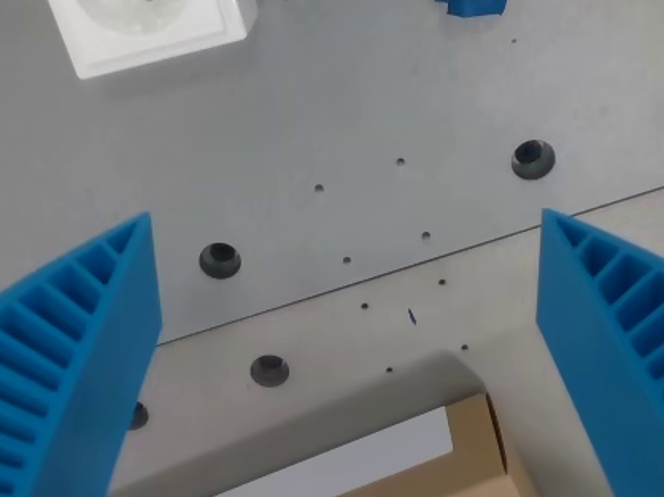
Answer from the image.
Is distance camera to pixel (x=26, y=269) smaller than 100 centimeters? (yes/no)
yes
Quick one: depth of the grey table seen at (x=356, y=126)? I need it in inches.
15.5 inches
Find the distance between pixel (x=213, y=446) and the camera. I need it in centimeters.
46.7 centimeters
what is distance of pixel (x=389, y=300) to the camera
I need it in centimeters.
43.1 centimeters
